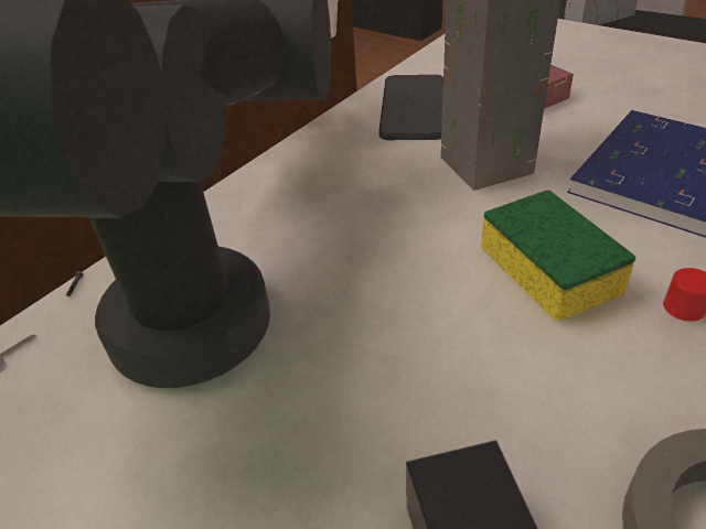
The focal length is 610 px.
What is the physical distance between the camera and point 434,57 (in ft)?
2.768

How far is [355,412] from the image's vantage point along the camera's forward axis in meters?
0.413

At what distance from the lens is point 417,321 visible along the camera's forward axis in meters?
0.473

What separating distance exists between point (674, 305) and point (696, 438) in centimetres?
12.6

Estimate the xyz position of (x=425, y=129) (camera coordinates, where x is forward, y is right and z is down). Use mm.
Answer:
(679, 80, -150)

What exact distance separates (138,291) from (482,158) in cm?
33.5

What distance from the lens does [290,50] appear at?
0.473 m

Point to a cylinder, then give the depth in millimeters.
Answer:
(686, 294), 441 millimeters

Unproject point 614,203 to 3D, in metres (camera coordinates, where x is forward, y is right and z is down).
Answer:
(0.562, 0.241, -0.056)

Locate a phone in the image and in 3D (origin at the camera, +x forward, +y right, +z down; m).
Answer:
(412,107), at (0.721, 0.070, -0.185)

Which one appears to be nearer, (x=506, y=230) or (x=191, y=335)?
(x=191, y=335)

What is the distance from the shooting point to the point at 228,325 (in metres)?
0.434

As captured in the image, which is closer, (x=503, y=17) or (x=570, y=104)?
(x=503, y=17)

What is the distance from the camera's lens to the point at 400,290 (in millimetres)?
500

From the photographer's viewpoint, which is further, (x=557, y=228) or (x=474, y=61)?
(x=474, y=61)

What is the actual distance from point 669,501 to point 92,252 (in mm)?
794

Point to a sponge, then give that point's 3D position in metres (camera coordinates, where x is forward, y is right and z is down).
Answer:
[556, 254], at (0.462, 0.154, -0.008)

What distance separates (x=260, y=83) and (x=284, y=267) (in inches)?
6.20

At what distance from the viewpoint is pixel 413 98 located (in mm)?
738

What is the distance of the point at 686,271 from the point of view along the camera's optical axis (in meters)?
0.454
